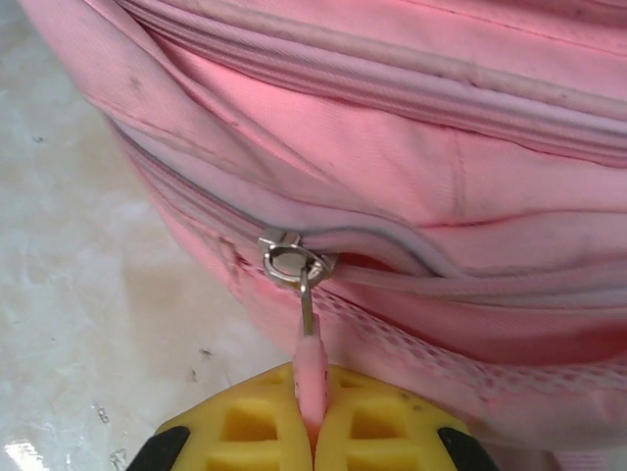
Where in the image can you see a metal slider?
(290, 260)

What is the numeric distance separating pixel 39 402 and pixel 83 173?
99mm

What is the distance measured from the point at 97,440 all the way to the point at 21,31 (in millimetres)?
239

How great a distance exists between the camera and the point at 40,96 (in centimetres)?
20.0

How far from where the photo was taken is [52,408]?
0.13 meters

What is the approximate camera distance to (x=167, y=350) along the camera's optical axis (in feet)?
0.45

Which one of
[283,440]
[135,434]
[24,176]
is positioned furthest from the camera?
[24,176]

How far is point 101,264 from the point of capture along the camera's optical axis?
154mm

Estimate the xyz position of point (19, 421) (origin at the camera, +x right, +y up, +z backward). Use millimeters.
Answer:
(-97, -60, -126)

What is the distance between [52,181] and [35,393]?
3.69 inches

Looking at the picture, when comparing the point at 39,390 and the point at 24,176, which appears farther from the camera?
the point at 24,176

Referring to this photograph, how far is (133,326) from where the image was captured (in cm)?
14.1

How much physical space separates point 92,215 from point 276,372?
4.86 inches

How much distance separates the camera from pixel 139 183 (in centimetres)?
17.3

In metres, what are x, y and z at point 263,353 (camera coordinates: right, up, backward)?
(-0.018, -0.040, -0.135)

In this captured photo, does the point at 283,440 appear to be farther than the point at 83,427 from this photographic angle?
No

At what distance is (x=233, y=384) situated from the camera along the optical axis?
0.13 m

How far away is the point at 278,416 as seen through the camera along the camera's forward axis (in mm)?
70
